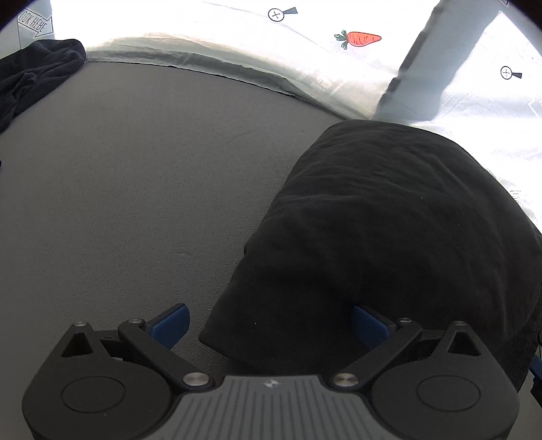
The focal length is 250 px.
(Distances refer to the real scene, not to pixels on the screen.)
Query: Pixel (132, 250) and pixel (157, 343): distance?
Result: 13.2 centimeters
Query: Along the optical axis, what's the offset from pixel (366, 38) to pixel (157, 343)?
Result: -19.2 centimeters
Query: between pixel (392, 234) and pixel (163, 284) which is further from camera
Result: Pixel (163, 284)
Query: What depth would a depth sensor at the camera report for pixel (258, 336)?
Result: 12.5 centimeters
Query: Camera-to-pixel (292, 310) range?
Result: 12.7 centimeters
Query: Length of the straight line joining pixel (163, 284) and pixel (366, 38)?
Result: 41.8 centimeters
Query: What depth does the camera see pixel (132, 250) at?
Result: 18.3 centimeters
